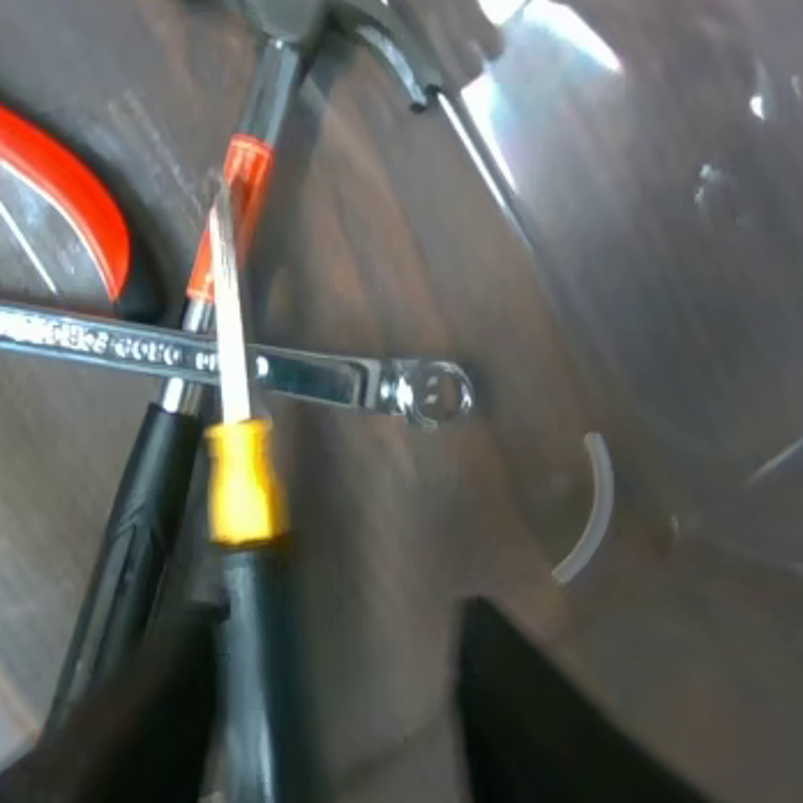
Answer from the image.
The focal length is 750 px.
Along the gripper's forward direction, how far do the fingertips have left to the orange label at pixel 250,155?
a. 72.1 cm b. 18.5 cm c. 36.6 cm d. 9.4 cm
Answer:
d
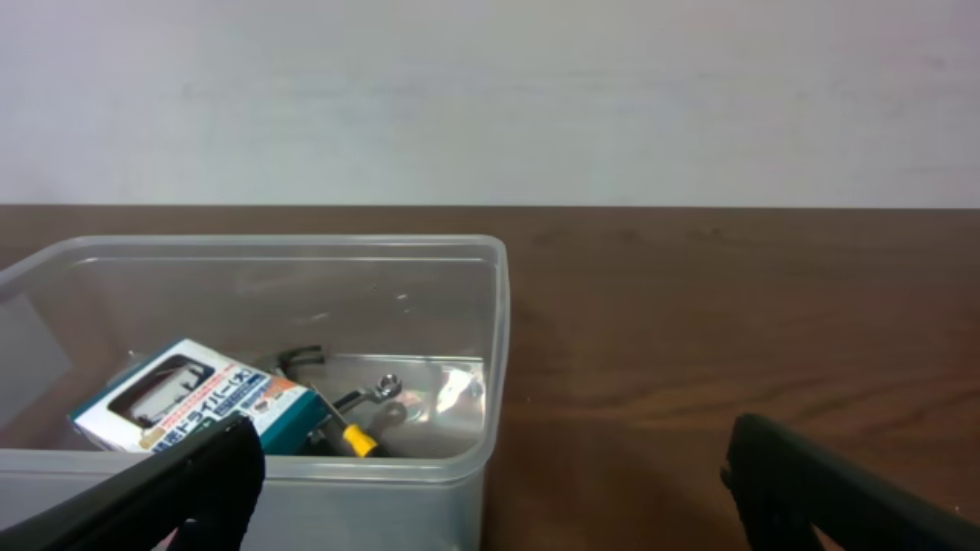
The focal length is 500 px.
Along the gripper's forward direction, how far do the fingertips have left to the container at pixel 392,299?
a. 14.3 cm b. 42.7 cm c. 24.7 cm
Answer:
c
